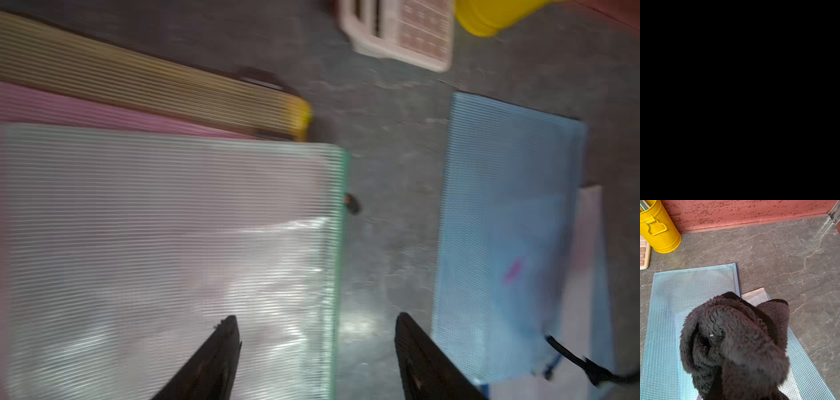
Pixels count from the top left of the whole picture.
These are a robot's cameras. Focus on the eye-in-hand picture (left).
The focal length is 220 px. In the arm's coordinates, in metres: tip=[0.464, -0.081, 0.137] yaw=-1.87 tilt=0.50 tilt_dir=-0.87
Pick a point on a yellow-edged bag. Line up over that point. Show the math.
Yellow-edged bag: pixel (139, 76)
Going straight down, the gripper lands at: (282, 249)
Gap right in the picture ~ -0.107 m
Gap up in the picture ~ 0.132 m
Picture right, in the arm's axes = (cos(yaw), sin(yaw)) = (cos(-1.87), sin(-1.87)) = (-0.295, -0.956)
Picture up, in the arm's axes = (-sin(yaw), cos(yaw)) = (0.956, -0.295)
Move = gap right * picture right + gap up * picture up = -0.107 * (-0.295, -0.956) + 0.132 * (0.956, -0.295) = (0.158, 0.063) m
New position = tip + move = (0.464, -0.081) + (0.158, 0.063) = (0.622, -0.018) m
Length of the move = sqrt(0.158**2 + 0.063**2) = 0.170 m
Lined up to begin with (within 0.02 m)? 0.170 >= 0.02, so no
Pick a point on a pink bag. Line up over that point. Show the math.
Pink bag: pixel (86, 110)
Going straight down, the gripper lands at: (282, 249)
Gap right in the picture ~ -0.139 m
Gap up in the picture ~ 0.106 m
Picture right, in the arm's axes = (cos(yaw), sin(yaw)) = (cos(-1.87), sin(-1.87)) = (-0.295, -0.956)
Picture up, in the arm's axes = (-sin(yaw), cos(yaw)) = (0.956, -0.295)
Move = gap right * picture right + gap up * picture up = -0.139 * (-0.295, -0.956) + 0.106 * (0.956, -0.295) = (0.142, 0.102) m
New position = tip + move = (0.464, -0.081) + (0.142, 0.102) = (0.606, 0.021) m
Length of the move = sqrt(0.142**2 + 0.102**2) = 0.175 m
Lined up to begin with (within 0.02 m)? 0.175 >= 0.02, so no
